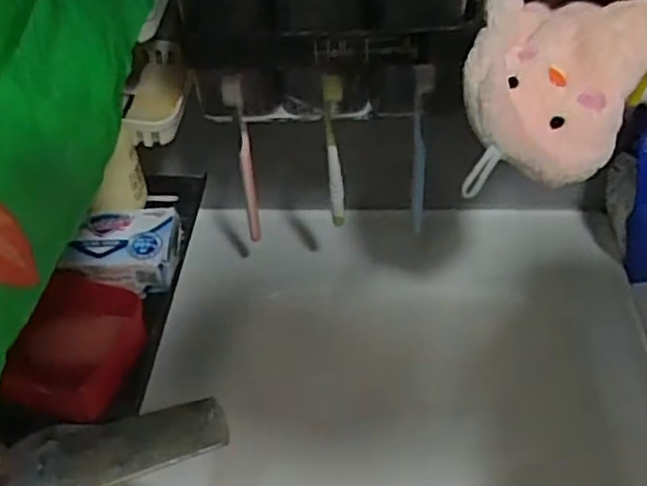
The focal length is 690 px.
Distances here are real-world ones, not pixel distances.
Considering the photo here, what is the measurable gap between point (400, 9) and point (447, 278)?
317 millimetres

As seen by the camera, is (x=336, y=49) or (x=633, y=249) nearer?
(x=336, y=49)

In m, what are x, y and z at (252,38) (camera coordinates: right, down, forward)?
(-0.052, -0.148, 0.495)

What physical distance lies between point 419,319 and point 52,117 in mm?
545

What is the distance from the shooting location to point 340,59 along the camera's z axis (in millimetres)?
515

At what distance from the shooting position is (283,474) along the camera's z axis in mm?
658

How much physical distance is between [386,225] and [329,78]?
0.273 m

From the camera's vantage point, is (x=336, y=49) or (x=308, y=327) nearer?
(x=336, y=49)

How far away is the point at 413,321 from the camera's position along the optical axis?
702 mm

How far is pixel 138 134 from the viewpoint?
0.562m

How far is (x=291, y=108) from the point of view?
550 millimetres

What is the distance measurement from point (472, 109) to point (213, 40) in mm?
190

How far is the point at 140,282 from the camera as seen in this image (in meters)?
0.494

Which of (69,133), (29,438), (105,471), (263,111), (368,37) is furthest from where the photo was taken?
(263,111)

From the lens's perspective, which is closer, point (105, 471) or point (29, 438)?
point (105, 471)

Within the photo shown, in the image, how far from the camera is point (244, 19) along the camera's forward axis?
49.6cm

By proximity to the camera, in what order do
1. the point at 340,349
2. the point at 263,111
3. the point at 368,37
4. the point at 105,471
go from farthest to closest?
the point at 340,349, the point at 263,111, the point at 368,37, the point at 105,471

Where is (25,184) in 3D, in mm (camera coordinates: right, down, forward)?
(-81, -16, 182)

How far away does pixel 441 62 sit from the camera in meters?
0.520

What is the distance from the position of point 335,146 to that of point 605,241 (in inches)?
11.64

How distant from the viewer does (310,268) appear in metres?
0.734

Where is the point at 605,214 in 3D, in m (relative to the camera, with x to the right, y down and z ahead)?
(0.271, -0.028, 0.683)

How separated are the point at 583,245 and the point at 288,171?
0.303m
